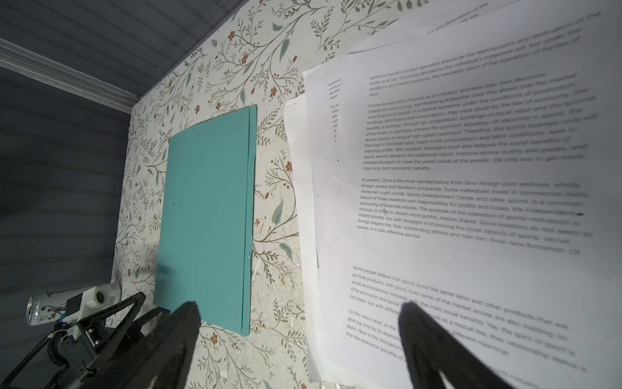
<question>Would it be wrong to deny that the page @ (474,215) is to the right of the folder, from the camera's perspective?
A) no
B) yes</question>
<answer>B</answer>
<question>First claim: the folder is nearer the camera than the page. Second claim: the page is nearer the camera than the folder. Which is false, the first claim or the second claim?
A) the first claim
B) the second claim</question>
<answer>A</answer>
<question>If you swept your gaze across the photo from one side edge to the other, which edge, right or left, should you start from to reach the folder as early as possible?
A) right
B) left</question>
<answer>B</answer>
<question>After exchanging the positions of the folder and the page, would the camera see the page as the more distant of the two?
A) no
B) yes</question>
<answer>B</answer>
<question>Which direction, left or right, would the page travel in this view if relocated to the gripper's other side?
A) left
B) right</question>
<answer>A</answer>
